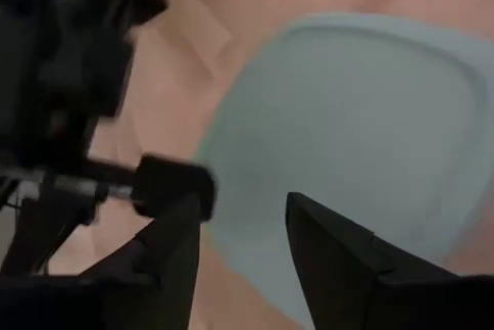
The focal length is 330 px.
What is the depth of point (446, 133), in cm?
20.0
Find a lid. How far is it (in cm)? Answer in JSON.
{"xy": [366, 136], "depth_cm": 23.2}
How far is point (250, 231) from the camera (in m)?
0.274
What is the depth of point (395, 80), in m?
0.230
